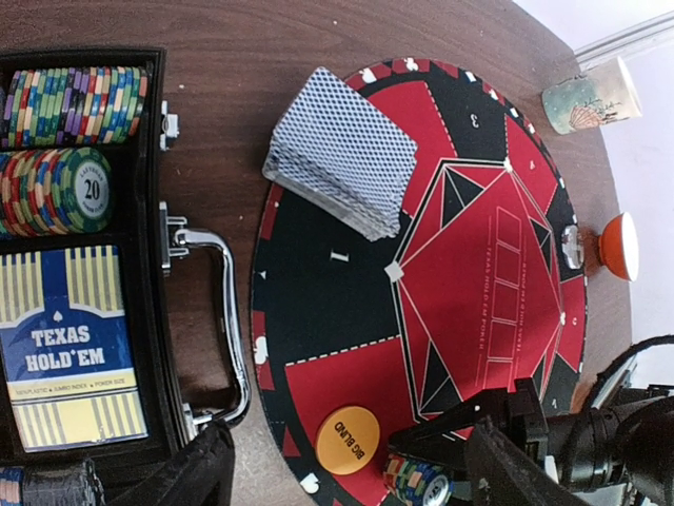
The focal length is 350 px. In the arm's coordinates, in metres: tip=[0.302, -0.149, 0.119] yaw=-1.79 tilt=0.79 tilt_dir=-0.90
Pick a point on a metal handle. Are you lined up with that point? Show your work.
Metal handle: pixel (187, 237)
Spot straight below the gripper: (250, 384)
Error right in the image ≈ -0.038 m
Error up in the image ≈ 0.074 m
Image right, in the arm's axes = (cos(yaw), sin(yaw)) = (cos(-1.79), sin(-1.79)) = (-0.217, -0.976)
Image up, in the arm's axes = (-sin(yaw), cos(yaw)) = (0.976, -0.217)
Move = error right · image right + error up · image up = -0.038 · (-0.217, -0.976) + 0.074 · (0.976, -0.217) = (0.080, 0.021) m
Target = tip + move = (0.302, -0.149) + (0.080, 0.021) = (0.382, -0.128) m
Length of the move = √(0.080² + 0.021²) = 0.083 m
Lined up (within 0.02 m)? 0.083 ≥ 0.02, so no
